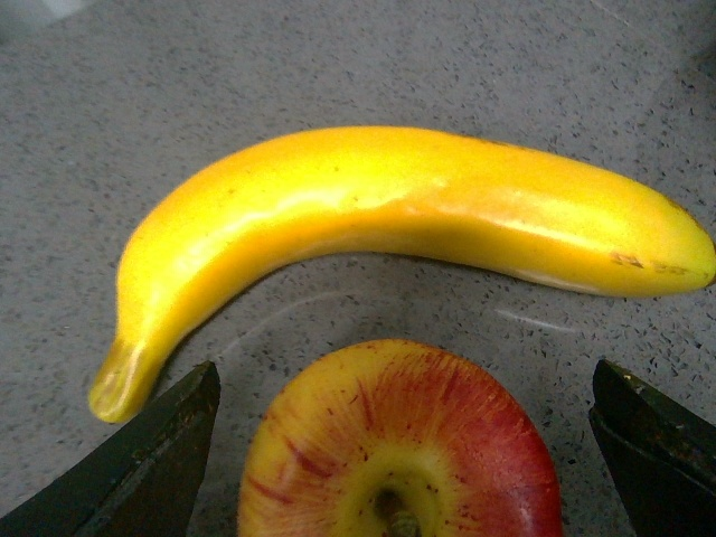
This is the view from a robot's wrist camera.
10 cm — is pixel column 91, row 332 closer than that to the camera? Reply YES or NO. NO
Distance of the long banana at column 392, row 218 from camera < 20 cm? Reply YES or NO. YES
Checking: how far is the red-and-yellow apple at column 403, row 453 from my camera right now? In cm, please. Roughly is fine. 8
